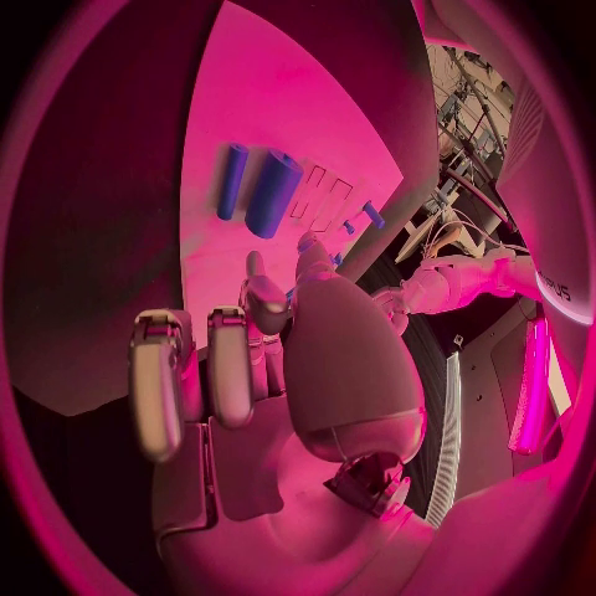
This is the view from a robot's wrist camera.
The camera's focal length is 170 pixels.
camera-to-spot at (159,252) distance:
12.5 centimeters.
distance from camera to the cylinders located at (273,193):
12.6 centimeters.
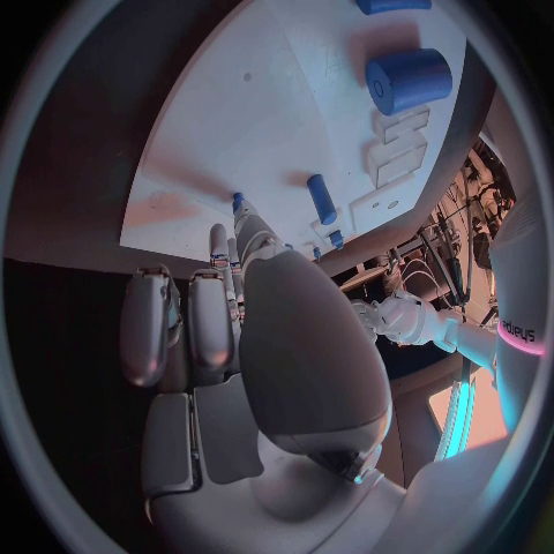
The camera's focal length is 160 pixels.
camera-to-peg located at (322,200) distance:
12.9 centimeters.
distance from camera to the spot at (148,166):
8.2 centimeters.
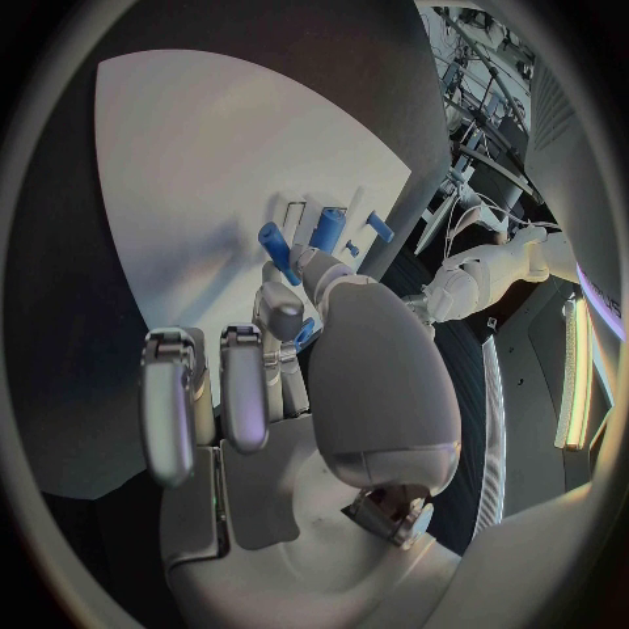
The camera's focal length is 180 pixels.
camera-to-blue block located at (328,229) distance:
15.2 centimeters.
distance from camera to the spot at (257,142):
8.6 centimeters.
